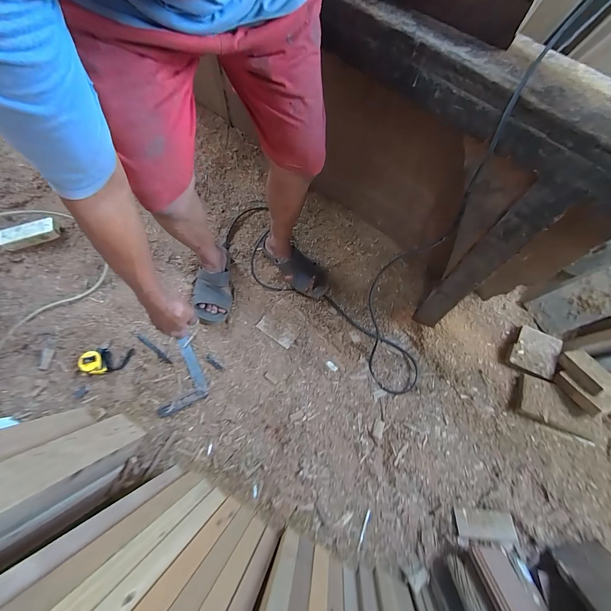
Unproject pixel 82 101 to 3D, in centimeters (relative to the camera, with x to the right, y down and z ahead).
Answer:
(-19.2, -17.5, 24.9)

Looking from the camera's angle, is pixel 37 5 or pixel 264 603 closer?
pixel 37 5

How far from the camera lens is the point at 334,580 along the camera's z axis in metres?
0.599

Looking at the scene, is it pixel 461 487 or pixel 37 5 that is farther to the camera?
pixel 461 487

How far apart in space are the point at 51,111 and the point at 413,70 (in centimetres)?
53.7

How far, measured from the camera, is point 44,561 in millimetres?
382

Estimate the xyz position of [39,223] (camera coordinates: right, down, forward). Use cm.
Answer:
(-83.4, -25.6, 91.1)

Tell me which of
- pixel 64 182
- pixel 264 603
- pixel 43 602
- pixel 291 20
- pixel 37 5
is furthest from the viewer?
pixel 264 603

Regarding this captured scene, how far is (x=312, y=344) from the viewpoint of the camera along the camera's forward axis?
2.943 feet

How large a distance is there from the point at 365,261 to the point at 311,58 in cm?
60.6

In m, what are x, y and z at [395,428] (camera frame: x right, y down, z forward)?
(0.250, 0.340, 0.805)

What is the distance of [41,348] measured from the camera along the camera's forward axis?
2.706 feet

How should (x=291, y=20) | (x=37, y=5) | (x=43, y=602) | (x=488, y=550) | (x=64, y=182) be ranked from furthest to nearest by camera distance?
(x=488, y=550) > (x=291, y=20) > (x=43, y=602) > (x=64, y=182) > (x=37, y=5)

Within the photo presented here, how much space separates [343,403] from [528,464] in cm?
49.7

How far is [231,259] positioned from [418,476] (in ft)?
2.783

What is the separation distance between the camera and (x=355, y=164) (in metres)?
0.893

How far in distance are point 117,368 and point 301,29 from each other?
2.840 ft

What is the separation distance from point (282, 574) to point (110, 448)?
17.26 inches

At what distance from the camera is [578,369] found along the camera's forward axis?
0.799 m

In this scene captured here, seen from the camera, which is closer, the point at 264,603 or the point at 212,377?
the point at 264,603

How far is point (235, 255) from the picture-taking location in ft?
3.291

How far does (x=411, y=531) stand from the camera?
0.705 metres

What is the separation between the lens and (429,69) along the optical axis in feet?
1.580
